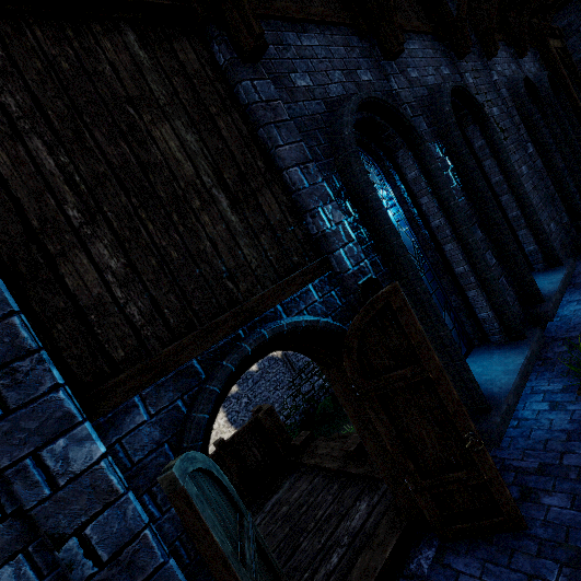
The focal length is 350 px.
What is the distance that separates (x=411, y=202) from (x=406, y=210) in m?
0.16

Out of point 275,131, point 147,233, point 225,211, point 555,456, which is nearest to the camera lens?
point 147,233

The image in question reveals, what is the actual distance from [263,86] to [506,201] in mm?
5855

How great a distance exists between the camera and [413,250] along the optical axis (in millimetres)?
5356

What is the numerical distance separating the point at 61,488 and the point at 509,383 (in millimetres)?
4799

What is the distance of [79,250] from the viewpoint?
2359 millimetres

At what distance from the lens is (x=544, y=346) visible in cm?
598

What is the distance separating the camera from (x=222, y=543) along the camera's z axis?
1.78 m

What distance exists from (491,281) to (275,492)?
4.89 metres

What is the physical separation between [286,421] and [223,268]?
26.2 m

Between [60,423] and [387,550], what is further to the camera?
[387,550]

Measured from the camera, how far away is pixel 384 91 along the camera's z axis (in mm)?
5330

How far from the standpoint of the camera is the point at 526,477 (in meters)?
3.84

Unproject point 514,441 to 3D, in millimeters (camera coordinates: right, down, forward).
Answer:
(2790, 1880, 4390)

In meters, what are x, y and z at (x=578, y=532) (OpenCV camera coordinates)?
(2.52, 2.12, 3.09)

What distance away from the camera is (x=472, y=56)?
8238mm

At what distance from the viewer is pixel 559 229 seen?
860cm

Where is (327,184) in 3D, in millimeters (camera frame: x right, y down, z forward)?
(414, -1196, 3966)

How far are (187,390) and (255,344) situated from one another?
626mm

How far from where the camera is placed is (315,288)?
3.57m

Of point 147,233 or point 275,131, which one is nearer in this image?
point 147,233

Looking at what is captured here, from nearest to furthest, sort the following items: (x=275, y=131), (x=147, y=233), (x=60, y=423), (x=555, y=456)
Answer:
1. (x=60, y=423)
2. (x=147, y=233)
3. (x=275, y=131)
4. (x=555, y=456)
